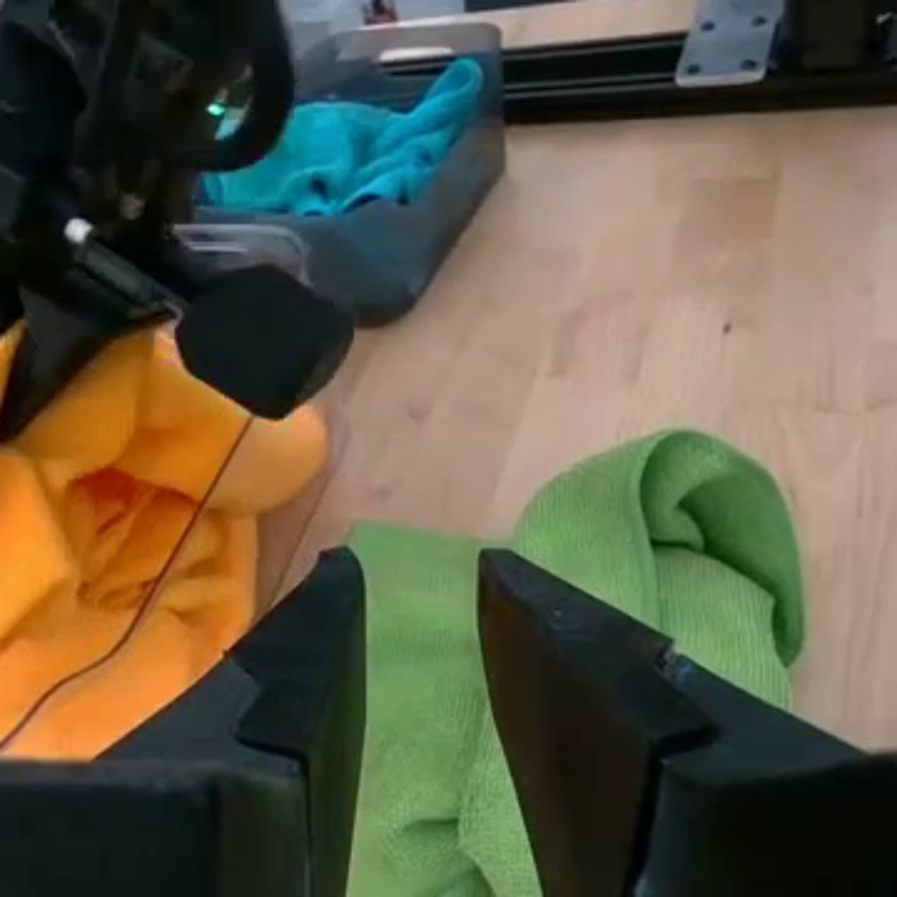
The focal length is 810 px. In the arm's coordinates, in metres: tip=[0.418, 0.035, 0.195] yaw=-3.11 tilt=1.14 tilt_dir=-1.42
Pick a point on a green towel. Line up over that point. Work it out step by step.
Green towel: at (659, 524)
Spot straight below the gripper: below the picture
Offset right in the picture ≈ 0.064 m
Offset up in the picture ≈ 0.110 m
Picture right, in the arm's axes = (cos(yaw), sin(yaw)) = (cos(-3.11), sin(-3.11)) = (-1.000, -0.032)
Picture up, in the arm's axes = (-sin(yaw), cos(yaw)) = (0.032, -1.000)
Move = offset right · picture right + offset up · picture up = 0.064 · (-1.000, -0.032) + 0.110 · (0.032, -1.000) = (-0.060, -0.112) m
Goal = tip + move = (0.418, 0.035) + (-0.060, -0.112) = (0.358, -0.077) m
Distance to move = √((-0.060)² + (-0.112)²) = 0.127 m
Lined up to begin with (within 0.02 m)? 0.127 ≥ 0.02, so no
